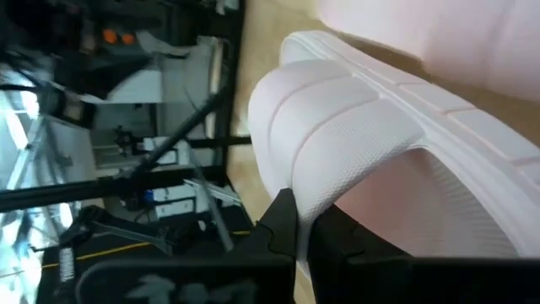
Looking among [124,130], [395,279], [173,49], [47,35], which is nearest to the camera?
[395,279]

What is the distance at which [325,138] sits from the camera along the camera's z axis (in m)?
0.097

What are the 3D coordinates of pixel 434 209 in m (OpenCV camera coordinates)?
(0.083, 0.028, 0.137)

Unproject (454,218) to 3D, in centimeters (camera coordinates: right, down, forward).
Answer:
(8.6, 3.0, 12.7)

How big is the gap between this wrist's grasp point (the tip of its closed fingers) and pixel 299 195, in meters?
0.017

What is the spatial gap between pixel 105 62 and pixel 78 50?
0.034 m

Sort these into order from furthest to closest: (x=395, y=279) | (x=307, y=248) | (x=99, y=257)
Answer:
(x=99, y=257), (x=307, y=248), (x=395, y=279)

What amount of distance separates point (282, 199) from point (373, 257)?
0.132 feet

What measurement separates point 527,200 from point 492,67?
0.086 metres

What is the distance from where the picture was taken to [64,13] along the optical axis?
27.4 cm

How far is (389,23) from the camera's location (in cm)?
17.3

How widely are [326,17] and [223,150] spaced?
513 millimetres

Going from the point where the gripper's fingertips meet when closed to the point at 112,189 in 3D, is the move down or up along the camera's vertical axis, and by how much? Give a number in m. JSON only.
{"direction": "down", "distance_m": 0.060}

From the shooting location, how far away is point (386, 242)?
0.207ft

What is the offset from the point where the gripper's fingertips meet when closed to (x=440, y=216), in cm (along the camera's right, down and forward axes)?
(7.4, 1.3, 2.6)

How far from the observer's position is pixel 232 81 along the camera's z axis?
598 millimetres

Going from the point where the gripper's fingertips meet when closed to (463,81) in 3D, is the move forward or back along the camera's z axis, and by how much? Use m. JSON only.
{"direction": "forward", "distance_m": 0.034}

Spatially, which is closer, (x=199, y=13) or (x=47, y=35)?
(x=47, y=35)

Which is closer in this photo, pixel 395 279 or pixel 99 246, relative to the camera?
pixel 395 279

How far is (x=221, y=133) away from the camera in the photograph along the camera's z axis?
66.6 cm

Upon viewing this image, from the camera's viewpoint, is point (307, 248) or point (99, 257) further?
point (99, 257)

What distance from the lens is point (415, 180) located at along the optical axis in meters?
0.144

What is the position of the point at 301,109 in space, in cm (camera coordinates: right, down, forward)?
(1.3, -1.9, 11.5)

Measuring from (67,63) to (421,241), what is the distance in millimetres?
341

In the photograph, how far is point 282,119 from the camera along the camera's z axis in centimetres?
11.9

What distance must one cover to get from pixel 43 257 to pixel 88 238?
187.6 cm

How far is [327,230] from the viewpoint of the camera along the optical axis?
0.070m
